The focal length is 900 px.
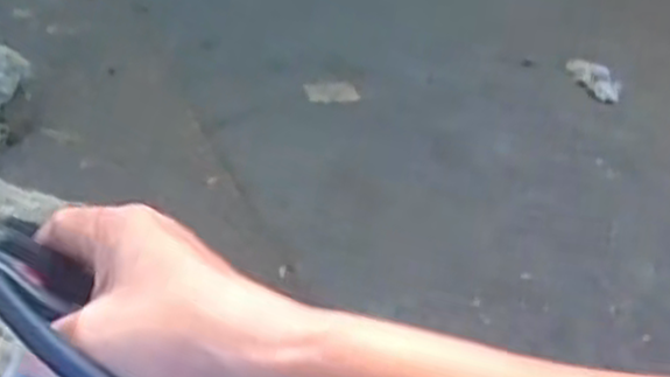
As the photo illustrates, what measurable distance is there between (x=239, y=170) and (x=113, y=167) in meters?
0.17

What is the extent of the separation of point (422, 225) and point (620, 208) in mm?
267

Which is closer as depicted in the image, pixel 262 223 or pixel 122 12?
pixel 262 223

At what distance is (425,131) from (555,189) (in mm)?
212

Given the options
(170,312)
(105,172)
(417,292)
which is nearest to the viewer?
(170,312)

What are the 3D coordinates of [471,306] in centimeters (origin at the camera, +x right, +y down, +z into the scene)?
(16.2, 13.9, 107.0)

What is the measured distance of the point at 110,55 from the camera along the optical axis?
1.38 metres

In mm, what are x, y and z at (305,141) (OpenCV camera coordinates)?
(-41, -66, 1272)

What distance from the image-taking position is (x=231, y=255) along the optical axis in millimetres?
1105

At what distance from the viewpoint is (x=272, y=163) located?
1.22 meters

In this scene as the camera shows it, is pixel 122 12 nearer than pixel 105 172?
No

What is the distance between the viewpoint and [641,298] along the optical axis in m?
1.07

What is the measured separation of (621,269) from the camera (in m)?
1.10

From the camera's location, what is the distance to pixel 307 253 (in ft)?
3.62

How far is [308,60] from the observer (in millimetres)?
1467

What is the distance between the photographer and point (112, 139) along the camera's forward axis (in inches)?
48.87

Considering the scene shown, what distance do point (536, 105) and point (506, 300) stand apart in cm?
38.8

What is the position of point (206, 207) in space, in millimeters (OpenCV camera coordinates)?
(-163, 23, 1153)

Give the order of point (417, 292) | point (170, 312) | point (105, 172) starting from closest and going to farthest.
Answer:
point (170, 312) < point (417, 292) < point (105, 172)

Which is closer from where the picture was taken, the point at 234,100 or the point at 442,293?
the point at 442,293

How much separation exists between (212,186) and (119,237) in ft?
2.73

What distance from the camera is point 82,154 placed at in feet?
4.00

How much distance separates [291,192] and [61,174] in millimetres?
310
